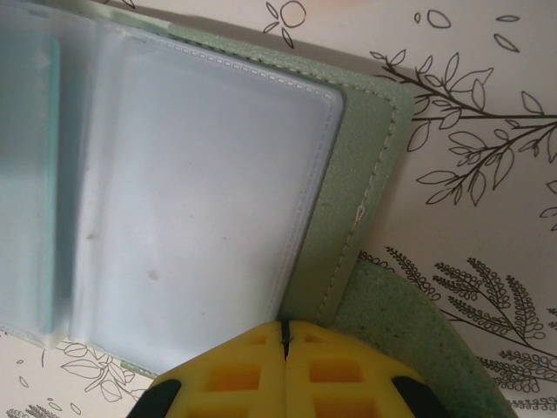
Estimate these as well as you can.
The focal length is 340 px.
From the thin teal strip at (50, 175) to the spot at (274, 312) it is 2.8 inches.
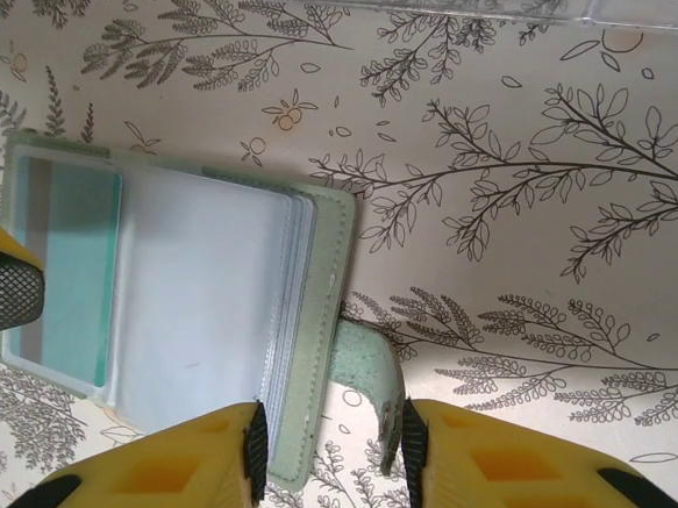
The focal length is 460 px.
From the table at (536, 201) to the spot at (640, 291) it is 1.4 inches.
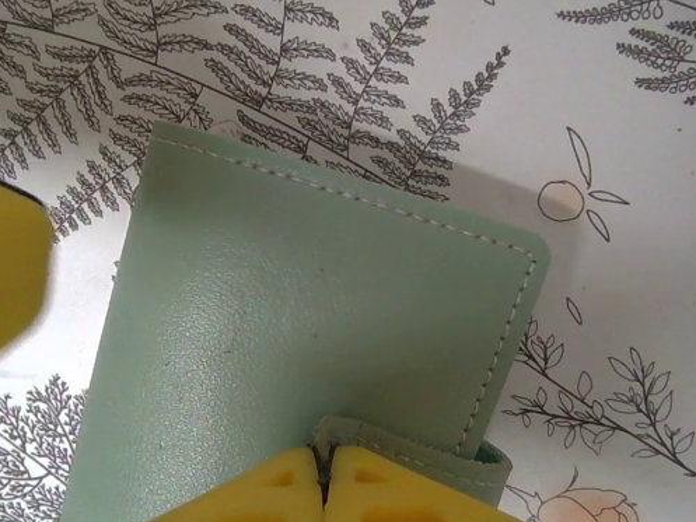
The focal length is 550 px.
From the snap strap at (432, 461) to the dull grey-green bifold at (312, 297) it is 1.4 inches.
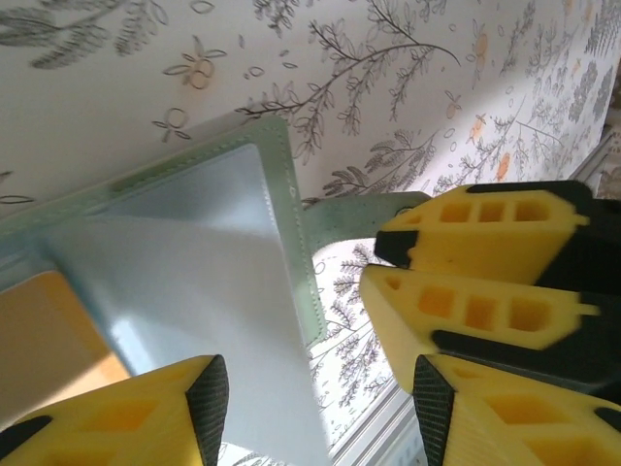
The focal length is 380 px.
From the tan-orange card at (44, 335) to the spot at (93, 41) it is 2.8 inches.
